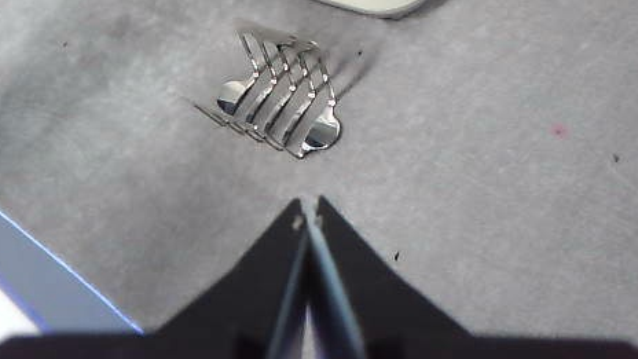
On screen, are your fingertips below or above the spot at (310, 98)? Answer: below
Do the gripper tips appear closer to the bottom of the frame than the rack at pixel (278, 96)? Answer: yes
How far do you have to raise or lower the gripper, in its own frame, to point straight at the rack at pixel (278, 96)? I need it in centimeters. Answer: 10.7 cm down
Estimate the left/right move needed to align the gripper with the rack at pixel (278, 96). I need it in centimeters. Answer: 2.5 cm left
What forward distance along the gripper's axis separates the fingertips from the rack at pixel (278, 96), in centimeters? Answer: 35.2 cm
